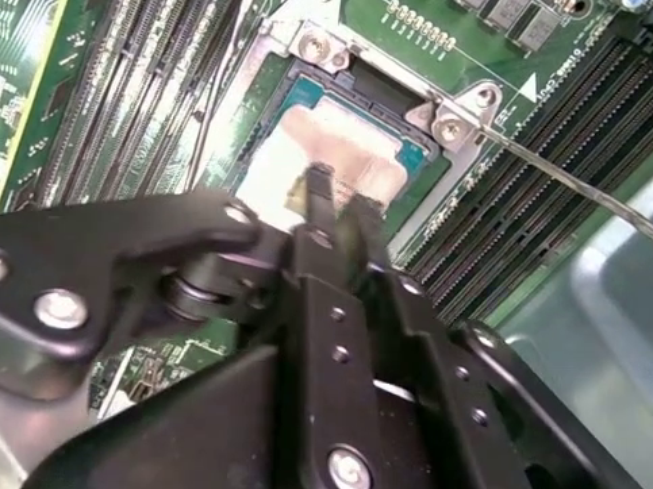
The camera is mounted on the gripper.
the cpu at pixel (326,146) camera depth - 6.2 inches.
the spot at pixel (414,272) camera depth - 7.5 inches.
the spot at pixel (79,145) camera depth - 6.2 inches.
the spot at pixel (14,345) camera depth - 2.3 inches.
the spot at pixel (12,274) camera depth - 2.6 inches.
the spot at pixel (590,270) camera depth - 7.3 inches.
